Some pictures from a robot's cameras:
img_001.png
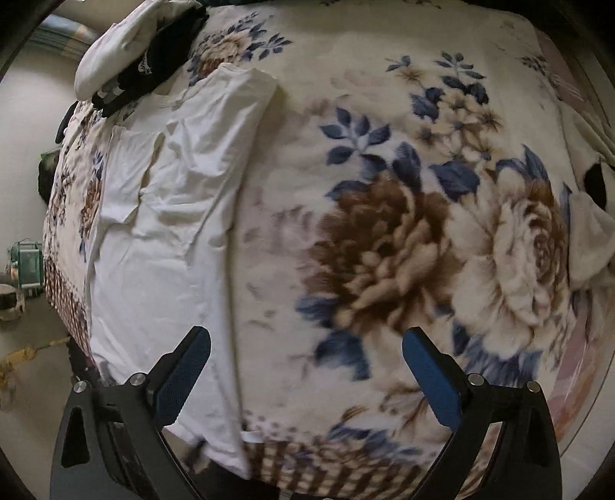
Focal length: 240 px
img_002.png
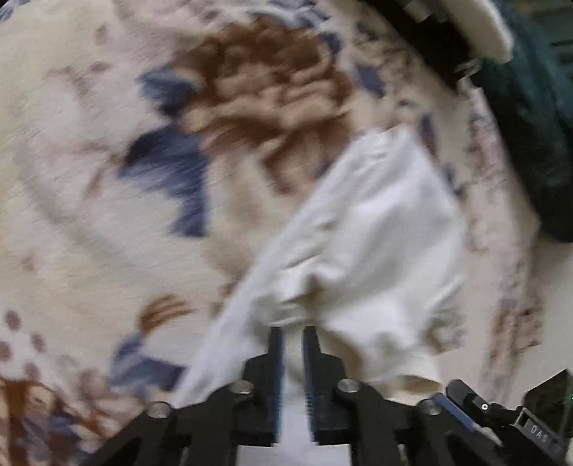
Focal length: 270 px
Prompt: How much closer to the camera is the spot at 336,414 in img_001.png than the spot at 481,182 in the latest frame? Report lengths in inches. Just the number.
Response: 4.4

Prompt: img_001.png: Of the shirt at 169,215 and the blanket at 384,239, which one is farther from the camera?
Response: shirt

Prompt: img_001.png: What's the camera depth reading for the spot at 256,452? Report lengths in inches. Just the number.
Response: 10.2

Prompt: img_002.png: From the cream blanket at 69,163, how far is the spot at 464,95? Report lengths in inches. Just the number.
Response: 21.2

